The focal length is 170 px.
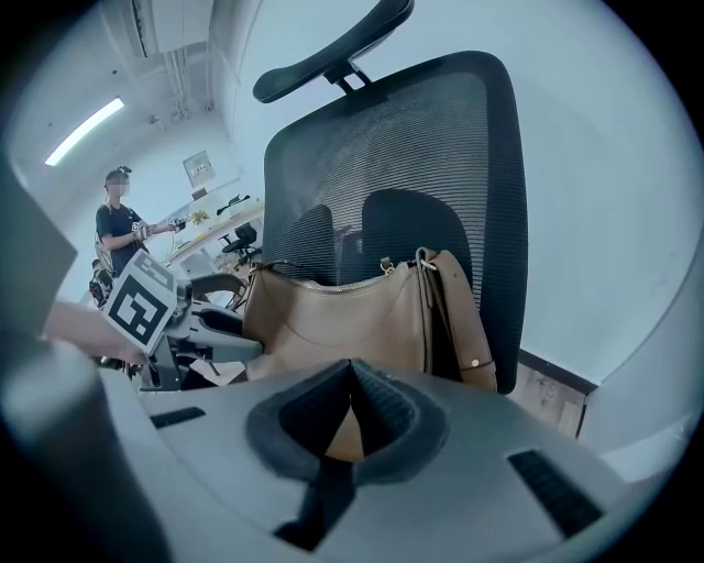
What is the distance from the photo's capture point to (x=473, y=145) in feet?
0.491

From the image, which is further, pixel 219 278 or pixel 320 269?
pixel 219 278

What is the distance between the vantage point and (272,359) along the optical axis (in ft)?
0.639

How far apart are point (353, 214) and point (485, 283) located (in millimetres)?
184

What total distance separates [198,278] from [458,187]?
0.817 meters

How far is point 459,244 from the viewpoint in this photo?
15.7cm

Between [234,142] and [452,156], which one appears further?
[234,142]

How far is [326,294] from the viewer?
203 millimetres

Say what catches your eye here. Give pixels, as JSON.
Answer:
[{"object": "strap rings", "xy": [388, 264]}]

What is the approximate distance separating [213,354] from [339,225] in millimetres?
235

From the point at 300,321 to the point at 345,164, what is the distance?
249mm

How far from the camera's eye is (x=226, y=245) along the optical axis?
252.1cm

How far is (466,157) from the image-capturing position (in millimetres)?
156

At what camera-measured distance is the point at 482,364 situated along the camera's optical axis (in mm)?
129

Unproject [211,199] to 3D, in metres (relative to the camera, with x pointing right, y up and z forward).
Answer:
(-1.057, 0.608, 0.962)

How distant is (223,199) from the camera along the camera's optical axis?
241.4cm

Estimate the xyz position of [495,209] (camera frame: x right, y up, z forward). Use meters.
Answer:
(0.157, 0.077, 0.139)

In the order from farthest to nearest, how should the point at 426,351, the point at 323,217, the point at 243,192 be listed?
the point at 243,192 > the point at 323,217 > the point at 426,351
